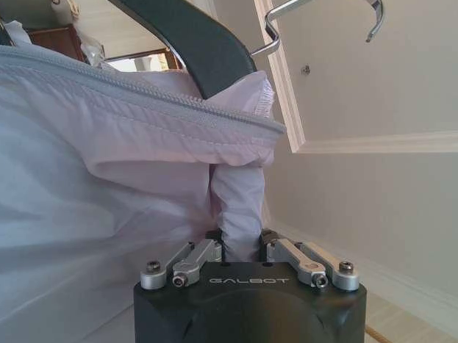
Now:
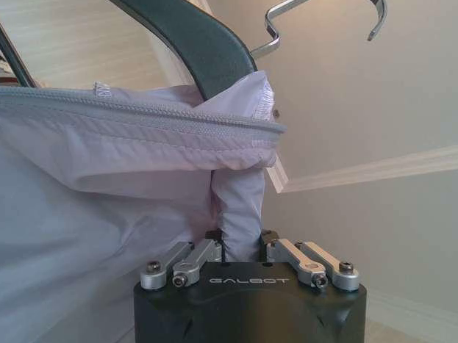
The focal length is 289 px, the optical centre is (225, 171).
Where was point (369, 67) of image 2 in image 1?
[419, 29]
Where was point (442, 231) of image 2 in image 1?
[451, 213]
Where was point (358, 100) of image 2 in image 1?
[398, 65]
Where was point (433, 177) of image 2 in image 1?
out of view
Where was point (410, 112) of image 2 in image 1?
[452, 85]
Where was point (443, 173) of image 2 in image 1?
out of view
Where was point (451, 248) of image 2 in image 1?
[456, 230]
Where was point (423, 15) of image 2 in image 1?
out of view
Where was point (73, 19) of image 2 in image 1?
out of view
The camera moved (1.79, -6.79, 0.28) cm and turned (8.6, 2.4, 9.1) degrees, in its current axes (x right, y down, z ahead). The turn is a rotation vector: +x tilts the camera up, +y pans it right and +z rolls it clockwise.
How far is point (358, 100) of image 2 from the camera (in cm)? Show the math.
In image 1: (398, 65)
Lens distortion: small
Corrected for the turn = (398, 65) rotated by (-8.6, -2.4, -9.1) degrees = (360, 91)
Shift in y = 91 - 100 = -9 px, too small to triangulate
Estimated depth ≈ 192.8 cm
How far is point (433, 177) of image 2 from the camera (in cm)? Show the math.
In image 1: out of view, so can't triangulate
Estimated depth ≈ 158.7 cm
